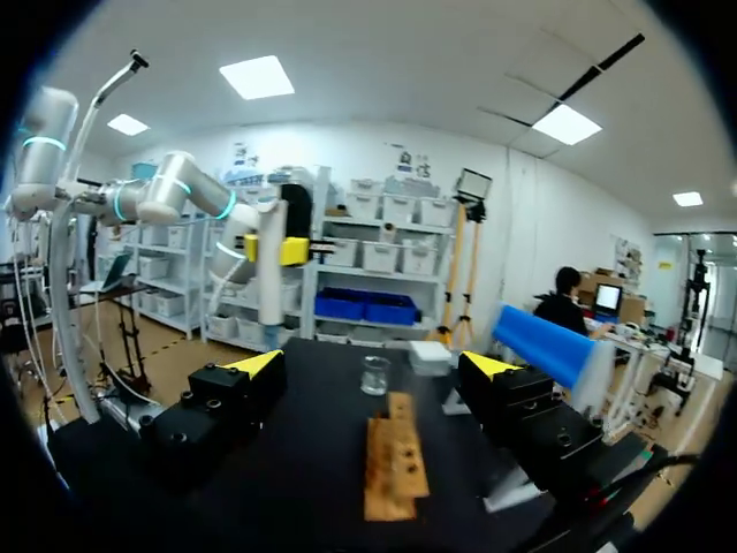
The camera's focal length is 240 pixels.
Question: How far does the point at (401, 251) lie from the point of view of this shot?
[A] 1.4 m
[B] 0.7 m
[C] 1.0 m
[D] 2.0 m
Answer: [D] 2.0 m

Question: Please tell me the depth of the point at (457, 113) as seen from the camera.
[A] 1.0 m
[B] 2.0 m
Answer: [B] 2.0 m

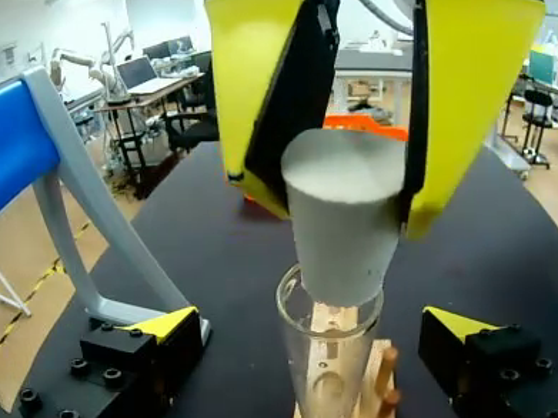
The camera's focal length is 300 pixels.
Question: How far does the point at (136, 173) lie from the point of view of this shot?
[A] 3.8 m
[B] 2.3 m
Answer: [B] 2.3 m

Question: Please tell me the depth of the point at (521, 213) as seen from the camera.
[A] 0.4 m
[B] 0.7 m
[C] 0.5 m
[D] 0.3 m
Answer: [A] 0.4 m

